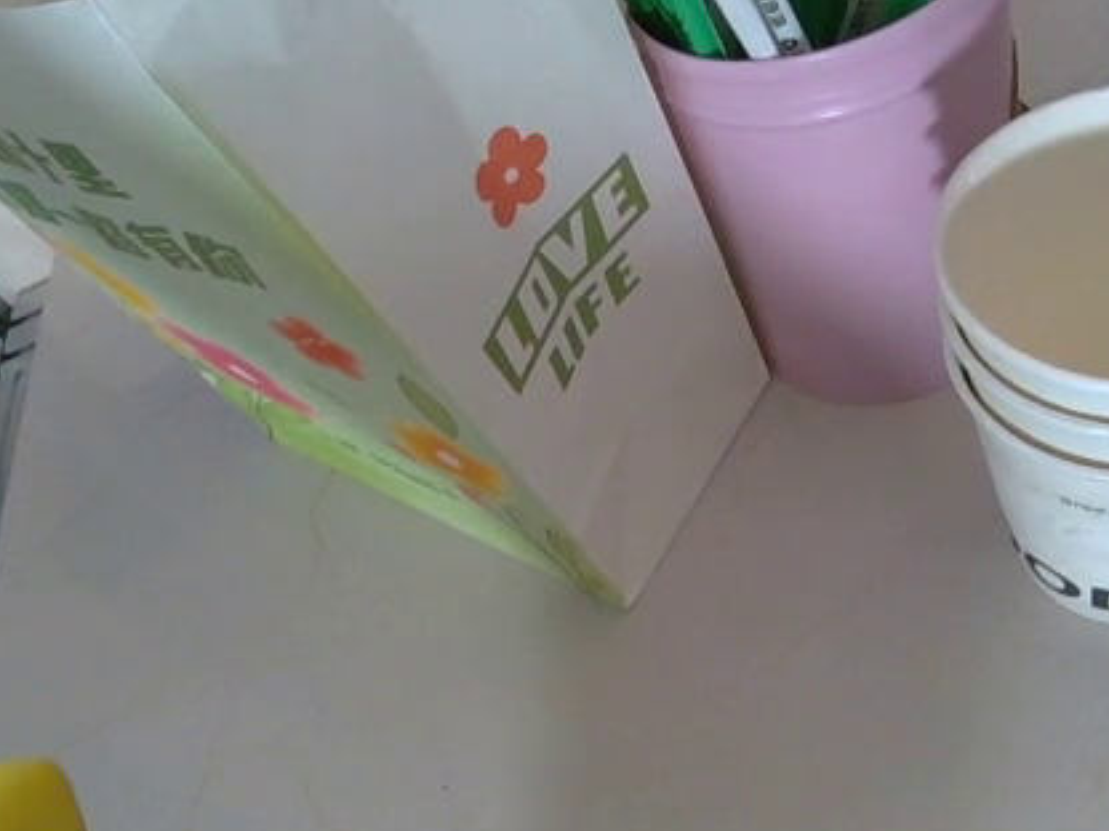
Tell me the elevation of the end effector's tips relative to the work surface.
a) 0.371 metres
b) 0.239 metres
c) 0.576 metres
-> b
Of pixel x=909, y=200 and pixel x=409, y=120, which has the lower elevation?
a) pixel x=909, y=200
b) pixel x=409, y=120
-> a
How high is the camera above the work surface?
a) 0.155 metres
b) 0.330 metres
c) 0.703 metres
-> b
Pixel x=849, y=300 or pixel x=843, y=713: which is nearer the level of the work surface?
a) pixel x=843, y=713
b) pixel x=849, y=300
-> a
